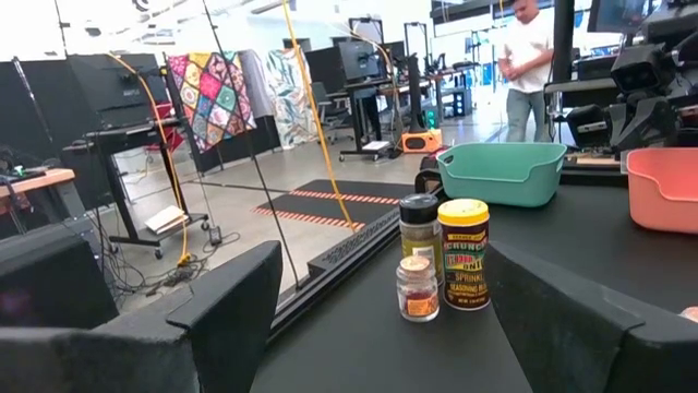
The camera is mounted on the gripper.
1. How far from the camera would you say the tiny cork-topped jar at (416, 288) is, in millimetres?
352
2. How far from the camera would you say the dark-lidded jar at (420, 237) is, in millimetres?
394
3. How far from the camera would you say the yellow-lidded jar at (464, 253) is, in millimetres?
353
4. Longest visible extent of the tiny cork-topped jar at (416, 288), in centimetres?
7.0
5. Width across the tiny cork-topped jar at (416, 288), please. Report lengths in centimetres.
4.1
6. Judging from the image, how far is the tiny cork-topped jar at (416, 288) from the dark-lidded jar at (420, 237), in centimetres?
6.4
